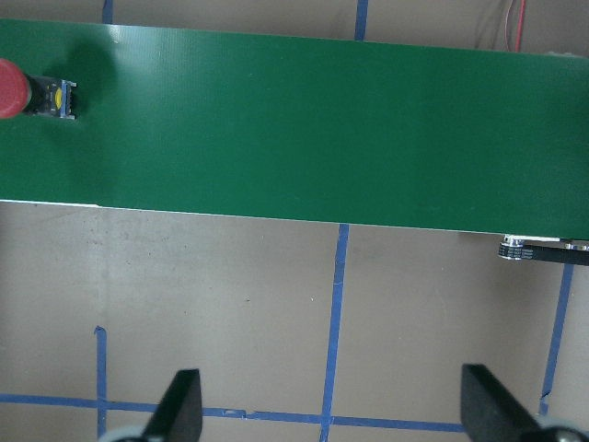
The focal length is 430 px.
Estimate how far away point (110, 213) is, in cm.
42.7
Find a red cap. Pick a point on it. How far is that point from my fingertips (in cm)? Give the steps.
Where the fingertips would meet: pixel (328, 376), depth ≈ 16.0 cm
Red cap: pixel (13, 80), depth ≈ 28.5 cm
Forward = object depth - fingertip depth = 28.5 - 16.0 = 12.5 cm
Right of the fingertips ≈ -20.2 cm
Down from the fingertips ≈ -15.3 cm
Total distance = √(forward² + right² + down²) = √(12.5² + (-20.2)² + (-15.3)²) = 28.3 cm
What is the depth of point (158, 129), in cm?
34.7
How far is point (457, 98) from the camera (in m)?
0.341
